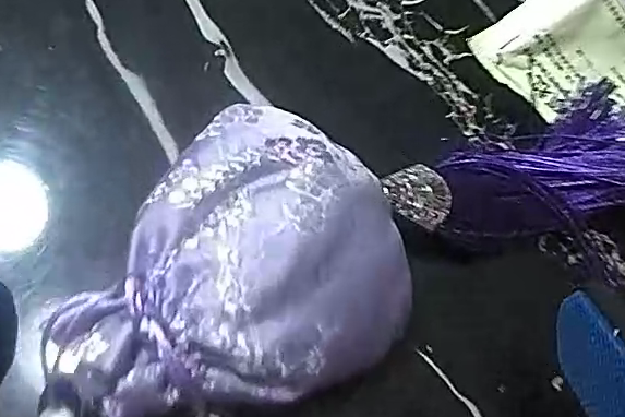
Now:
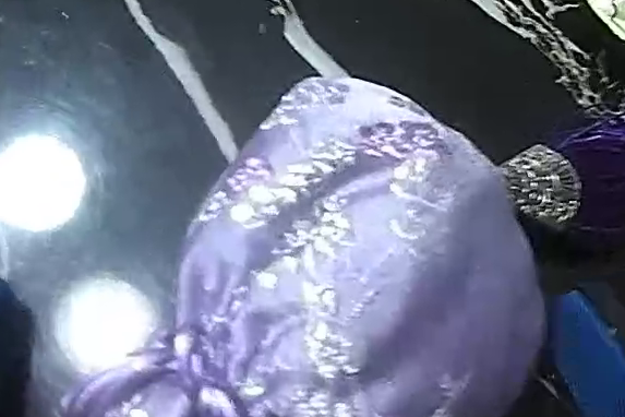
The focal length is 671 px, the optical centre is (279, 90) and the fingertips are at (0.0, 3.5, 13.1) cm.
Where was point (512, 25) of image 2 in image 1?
[412, 70]
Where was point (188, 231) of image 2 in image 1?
[139, 211]
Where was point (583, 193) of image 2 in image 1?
[453, 203]
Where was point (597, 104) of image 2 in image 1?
[480, 135]
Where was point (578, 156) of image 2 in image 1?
[453, 174]
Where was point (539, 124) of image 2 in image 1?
[426, 149]
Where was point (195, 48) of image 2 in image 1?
[152, 80]
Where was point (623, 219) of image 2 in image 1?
[495, 228]
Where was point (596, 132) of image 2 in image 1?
[472, 156]
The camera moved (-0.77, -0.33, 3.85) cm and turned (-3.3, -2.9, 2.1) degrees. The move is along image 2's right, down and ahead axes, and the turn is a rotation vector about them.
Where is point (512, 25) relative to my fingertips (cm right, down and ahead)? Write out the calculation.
Match in image 1: (412, 70)
Lens distortion: too large to triangulate
Depth by eye ≈ 15.8 cm
Right of the camera ≈ 5.7 cm
Down from the camera ≈ -1.6 cm
Offset = (right, down, depth) − fingertips = (5.7, -1.6, 15.8) − (0.0, 3.5, 13.1) = (5.7, -5.1, 2.7) cm
Would closing now pinch that exact spot? no
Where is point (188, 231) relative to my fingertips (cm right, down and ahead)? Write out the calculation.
Match in image 1: (139, 211)
Lens distortion: small
Corrected for the turn = (139, 211) rotated by (3.3, 2.9, -2.1) degrees = (179, 175)
Parallax in y = 175 − 231 = -56 px
Pixels from centre = 175 − 90 = 85 px
Depth = (focal length × move down − pixels from centre × move ahead) ÷ parallax = (671 × (-0.33) − 85 × 3.85) ÷ (-56) = (-221.43 − 327.25) ÷ (-56) = -548.68 ÷ (-56) = 9.8 cm
Right of the camera = (x − centre x) × depth ÷ focal length = (188 − 279) × 9.8 ÷ 671 = -1.3 cm
Down from the camera = (y − centre y) × depth ÷ focal length = (231 − 90) × 9.8 ÷ 671 = 2.1 cm
Offset = (right, down, depth) − fingertips = (-1.3, 2.1, 9.8) − (0.0, 3.5, 13.1) = (-1.3, -1.4, -3.3) cm
Would closing now pinch that exact spot? no
